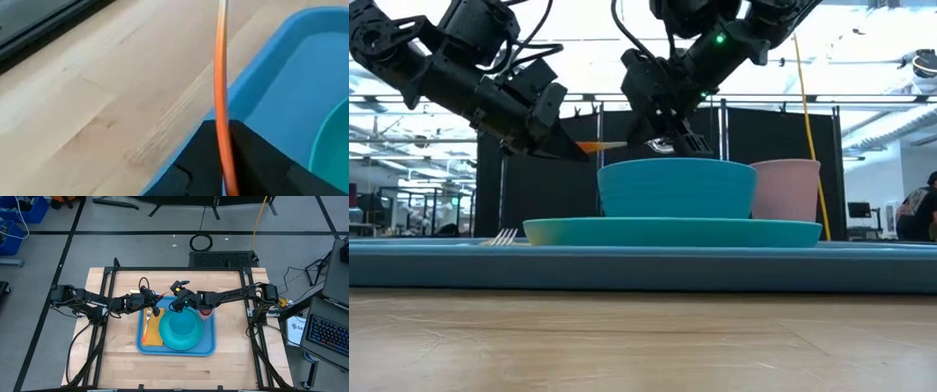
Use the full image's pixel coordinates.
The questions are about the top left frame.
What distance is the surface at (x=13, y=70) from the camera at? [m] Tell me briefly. The surface at (x=13, y=70) is at a depth of 0.337 m.
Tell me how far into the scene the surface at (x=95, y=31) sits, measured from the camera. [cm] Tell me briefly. The z-distance from the camera to the surface at (x=95, y=31) is 38.2 cm.
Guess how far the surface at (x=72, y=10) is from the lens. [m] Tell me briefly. From the viewpoint of this photo, the surface at (x=72, y=10) is 0.384 m away.
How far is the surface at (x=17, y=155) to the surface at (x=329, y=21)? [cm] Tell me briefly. A string stretched from the surface at (x=17, y=155) to the surface at (x=329, y=21) would measure 32.4 cm.
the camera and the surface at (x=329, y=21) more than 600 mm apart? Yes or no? no
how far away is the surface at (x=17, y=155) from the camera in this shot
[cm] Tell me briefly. Looking through the camera, the surface at (x=17, y=155) is about 26.6 cm away.
